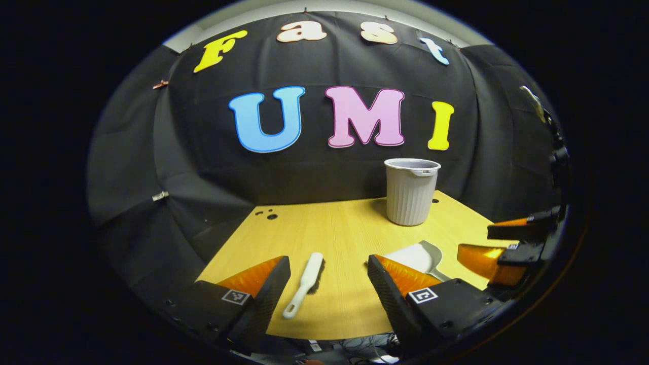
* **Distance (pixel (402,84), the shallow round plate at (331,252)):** No shallow round plate in this image
* **distance from camera to pixel (239,139):** 27.3 inches
* **wooden desktop pixel:** (345,233)
* **bin (x, y):** (409,191)
